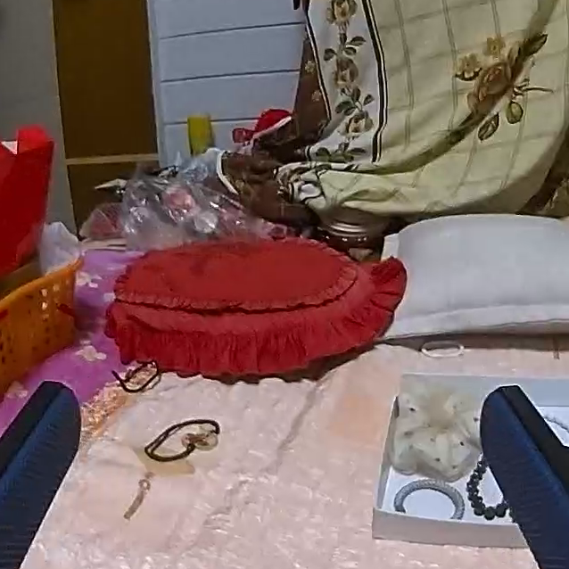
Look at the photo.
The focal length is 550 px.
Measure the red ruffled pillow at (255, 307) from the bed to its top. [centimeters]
about 9.3 cm
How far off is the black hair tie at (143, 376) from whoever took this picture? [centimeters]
about 63.3 cm
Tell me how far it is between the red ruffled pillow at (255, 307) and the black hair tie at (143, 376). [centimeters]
about 16.1 cm
